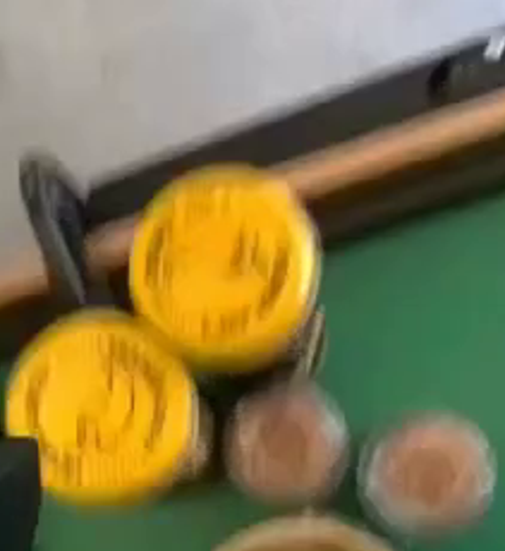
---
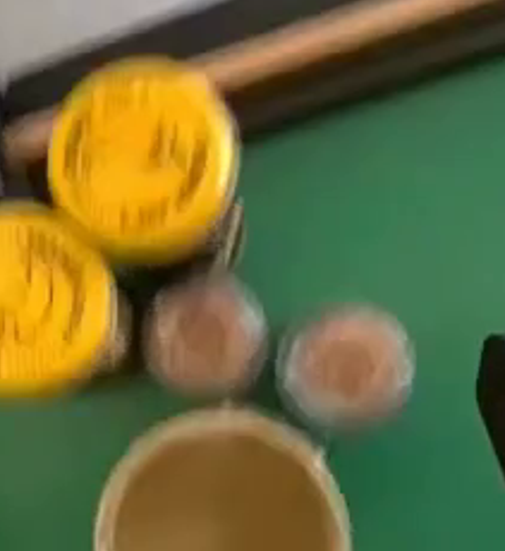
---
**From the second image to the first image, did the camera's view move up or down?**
up

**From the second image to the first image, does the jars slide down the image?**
yes

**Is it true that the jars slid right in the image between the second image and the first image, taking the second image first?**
yes

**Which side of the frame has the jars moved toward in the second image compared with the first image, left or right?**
left

